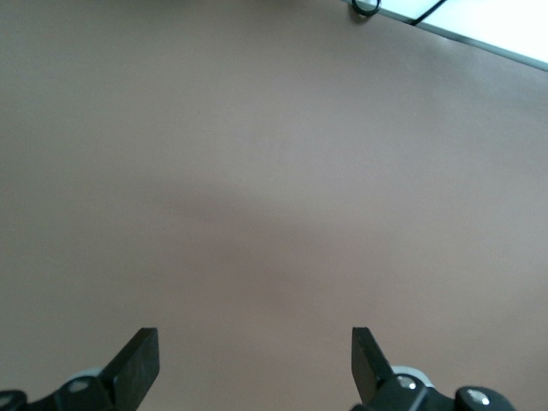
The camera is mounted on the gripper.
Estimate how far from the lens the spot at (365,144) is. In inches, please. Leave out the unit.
17.8
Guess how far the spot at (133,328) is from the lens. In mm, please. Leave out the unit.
492
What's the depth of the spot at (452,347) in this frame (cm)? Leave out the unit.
48.5
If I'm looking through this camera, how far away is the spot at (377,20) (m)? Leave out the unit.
0.430
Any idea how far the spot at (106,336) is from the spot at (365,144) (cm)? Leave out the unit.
47.0
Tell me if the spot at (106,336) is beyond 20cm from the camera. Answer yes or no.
yes
